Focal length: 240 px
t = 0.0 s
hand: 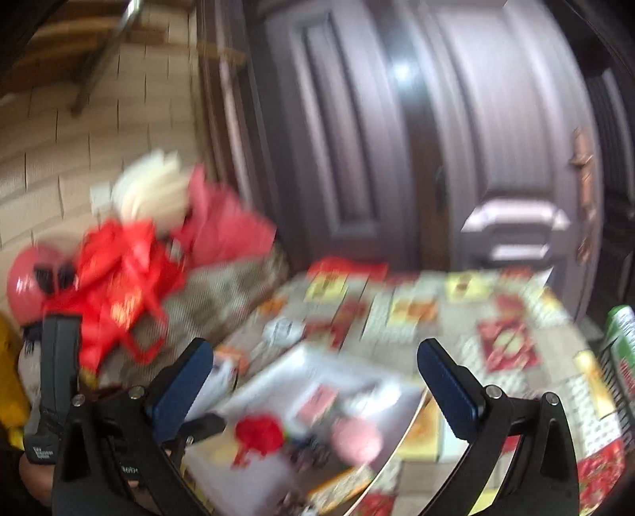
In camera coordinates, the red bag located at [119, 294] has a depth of sixteen inches.
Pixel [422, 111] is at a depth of twenty-three inches.
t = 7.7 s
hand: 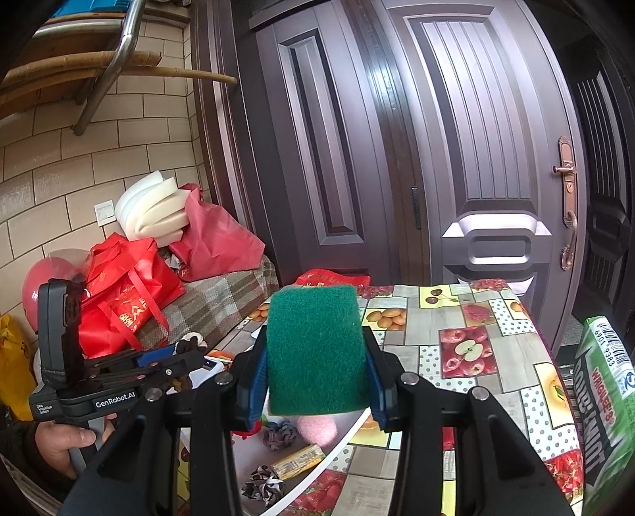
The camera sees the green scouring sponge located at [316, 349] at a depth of four inches.
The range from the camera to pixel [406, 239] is thirty-two inches.
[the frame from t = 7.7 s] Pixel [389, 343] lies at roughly twenty-one inches from the camera.
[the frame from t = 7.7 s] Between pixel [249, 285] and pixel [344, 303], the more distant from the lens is pixel [249, 285].
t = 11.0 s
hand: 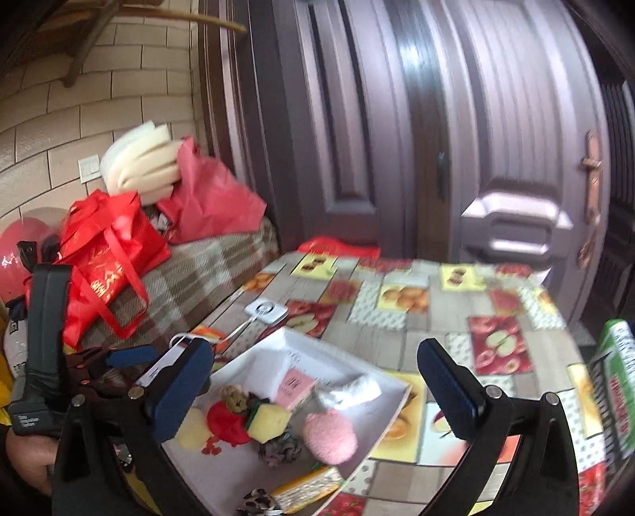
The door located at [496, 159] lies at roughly twenty-four inches from the camera.
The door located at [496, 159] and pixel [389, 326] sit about twenty-eight inches from each other.
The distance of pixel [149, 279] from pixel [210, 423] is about sixteen inches.
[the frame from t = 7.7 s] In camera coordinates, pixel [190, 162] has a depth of forty inches.
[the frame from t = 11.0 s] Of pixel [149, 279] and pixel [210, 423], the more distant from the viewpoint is pixel [149, 279].
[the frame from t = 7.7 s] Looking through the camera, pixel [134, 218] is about twenty-three inches away.
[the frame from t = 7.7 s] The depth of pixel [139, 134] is twenty-nine inches.
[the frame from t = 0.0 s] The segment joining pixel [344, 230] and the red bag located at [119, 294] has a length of thirty-three inches.
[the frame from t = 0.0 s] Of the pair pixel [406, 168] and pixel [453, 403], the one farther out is pixel [406, 168].
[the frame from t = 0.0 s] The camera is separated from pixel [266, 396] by fifteen inches.
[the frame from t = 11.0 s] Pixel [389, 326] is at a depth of eighteen inches.
